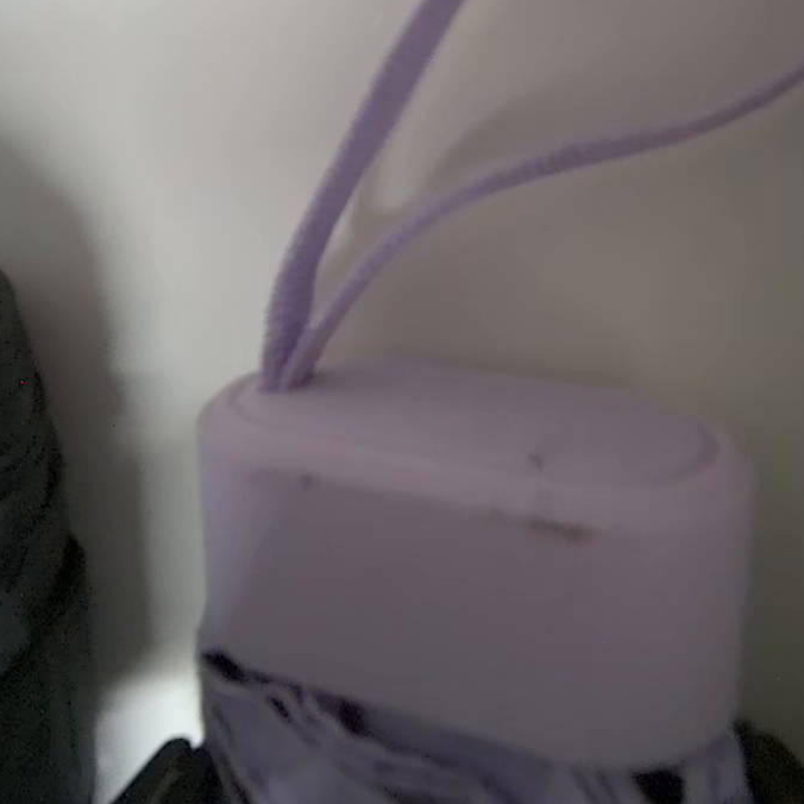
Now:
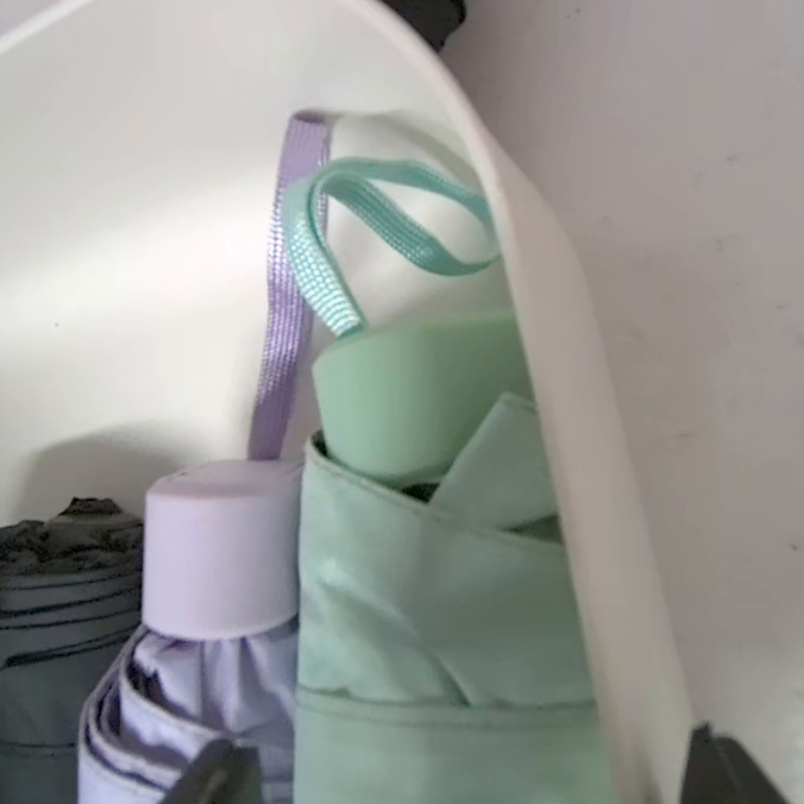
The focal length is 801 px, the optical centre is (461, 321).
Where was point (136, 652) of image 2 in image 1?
moved
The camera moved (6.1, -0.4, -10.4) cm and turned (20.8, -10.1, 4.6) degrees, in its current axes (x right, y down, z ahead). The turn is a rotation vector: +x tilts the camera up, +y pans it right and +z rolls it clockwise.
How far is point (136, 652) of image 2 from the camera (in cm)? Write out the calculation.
In image 1: it moved, so can't triangulate
Depth: about 14.4 cm
